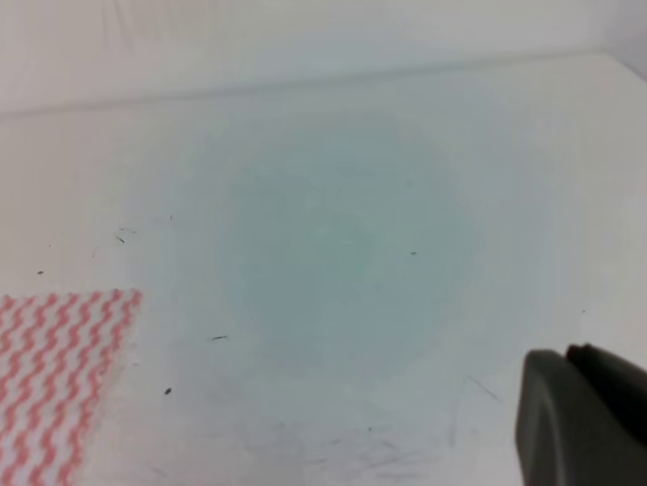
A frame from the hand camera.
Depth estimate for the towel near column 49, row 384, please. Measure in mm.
roughly 352 mm
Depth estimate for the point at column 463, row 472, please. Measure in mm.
roughly 289 mm
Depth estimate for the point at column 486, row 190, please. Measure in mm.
roughly 491 mm
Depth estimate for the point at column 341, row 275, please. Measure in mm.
roughly 418 mm
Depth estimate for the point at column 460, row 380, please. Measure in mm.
roughly 335 mm
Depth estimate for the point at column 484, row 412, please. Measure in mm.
roughly 316 mm
